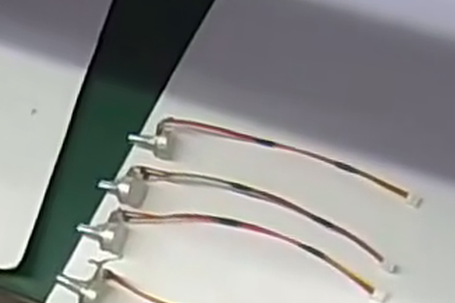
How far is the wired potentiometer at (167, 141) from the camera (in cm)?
49.1
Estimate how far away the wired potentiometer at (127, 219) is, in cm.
46.1
